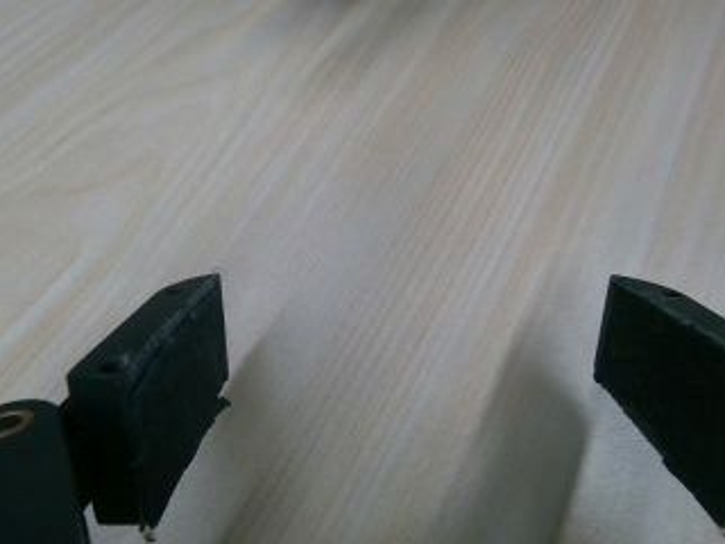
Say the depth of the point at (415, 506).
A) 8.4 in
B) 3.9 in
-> B)
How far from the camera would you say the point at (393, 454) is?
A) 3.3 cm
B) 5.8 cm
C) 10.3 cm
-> C)
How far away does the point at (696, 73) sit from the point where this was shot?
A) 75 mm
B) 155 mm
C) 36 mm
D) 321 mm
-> B)
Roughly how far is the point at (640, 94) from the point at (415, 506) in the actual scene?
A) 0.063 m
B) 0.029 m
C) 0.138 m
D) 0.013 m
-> C)
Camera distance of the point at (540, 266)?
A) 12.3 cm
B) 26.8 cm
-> A)
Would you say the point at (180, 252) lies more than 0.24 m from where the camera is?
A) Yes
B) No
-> B)
